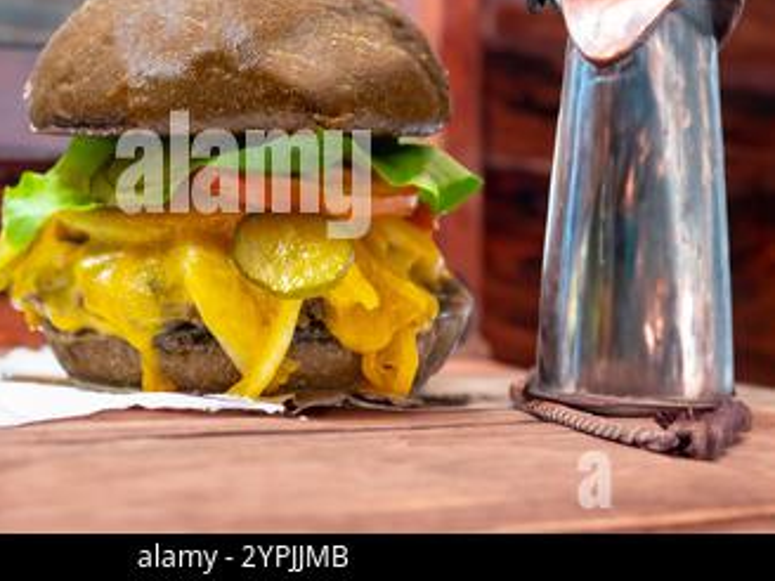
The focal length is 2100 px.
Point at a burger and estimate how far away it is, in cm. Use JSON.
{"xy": [258, 175], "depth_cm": 54.0}
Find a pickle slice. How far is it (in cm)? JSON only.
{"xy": [291, 253], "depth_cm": 53.8}
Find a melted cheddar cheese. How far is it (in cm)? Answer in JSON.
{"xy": [218, 296], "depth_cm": 54.0}
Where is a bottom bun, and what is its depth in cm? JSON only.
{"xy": [216, 369], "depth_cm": 54.9}
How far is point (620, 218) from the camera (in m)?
0.54
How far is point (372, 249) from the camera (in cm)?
56.1
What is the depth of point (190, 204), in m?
0.55
